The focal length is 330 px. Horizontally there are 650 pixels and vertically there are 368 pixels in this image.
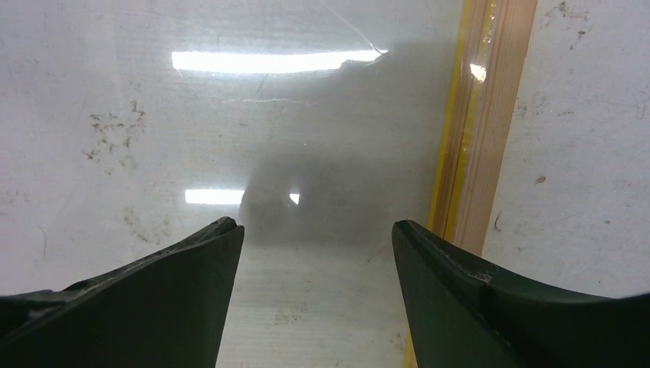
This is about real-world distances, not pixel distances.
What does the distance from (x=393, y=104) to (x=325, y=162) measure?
0.040 meters

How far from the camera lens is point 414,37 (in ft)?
0.461

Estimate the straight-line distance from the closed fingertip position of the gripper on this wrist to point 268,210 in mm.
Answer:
28

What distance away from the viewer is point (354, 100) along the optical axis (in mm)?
148

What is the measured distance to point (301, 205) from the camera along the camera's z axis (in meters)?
0.163

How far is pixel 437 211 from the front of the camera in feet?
0.533

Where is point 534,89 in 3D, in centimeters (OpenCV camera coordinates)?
(9.4, -4.2, 14.6)

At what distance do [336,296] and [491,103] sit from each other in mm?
121

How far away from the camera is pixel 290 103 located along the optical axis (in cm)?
14.9

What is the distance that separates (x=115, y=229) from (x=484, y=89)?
190 mm

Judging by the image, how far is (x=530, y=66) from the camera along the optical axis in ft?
0.468

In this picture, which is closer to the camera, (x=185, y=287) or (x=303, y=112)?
(x=185, y=287)

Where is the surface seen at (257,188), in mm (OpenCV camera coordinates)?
(-31, 2, 161)

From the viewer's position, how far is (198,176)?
6.30 inches

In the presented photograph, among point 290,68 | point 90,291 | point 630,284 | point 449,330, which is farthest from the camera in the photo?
point 630,284

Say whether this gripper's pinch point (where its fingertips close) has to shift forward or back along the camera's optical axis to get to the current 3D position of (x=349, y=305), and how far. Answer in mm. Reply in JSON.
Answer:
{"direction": "forward", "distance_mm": 30}

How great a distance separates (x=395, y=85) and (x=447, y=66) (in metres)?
0.023

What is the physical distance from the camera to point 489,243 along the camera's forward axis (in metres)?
0.167

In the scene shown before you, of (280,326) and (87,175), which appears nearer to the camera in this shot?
(87,175)

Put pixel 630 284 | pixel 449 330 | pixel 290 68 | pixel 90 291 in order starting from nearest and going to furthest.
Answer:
pixel 90 291 → pixel 449 330 → pixel 290 68 → pixel 630 284

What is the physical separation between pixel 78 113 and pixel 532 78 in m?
0.205

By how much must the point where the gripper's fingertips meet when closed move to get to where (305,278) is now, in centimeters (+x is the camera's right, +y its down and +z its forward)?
(-0.6, 3.2, 2.6)

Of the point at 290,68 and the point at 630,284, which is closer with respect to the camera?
the point at 290,68

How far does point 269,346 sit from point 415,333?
0.333 ft

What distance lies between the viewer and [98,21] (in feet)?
0.461

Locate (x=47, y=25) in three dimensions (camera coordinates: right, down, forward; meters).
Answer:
(-0.118, -0.068, 0.141)

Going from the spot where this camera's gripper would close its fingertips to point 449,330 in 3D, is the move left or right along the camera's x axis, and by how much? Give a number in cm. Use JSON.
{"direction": "right", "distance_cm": 3.6}
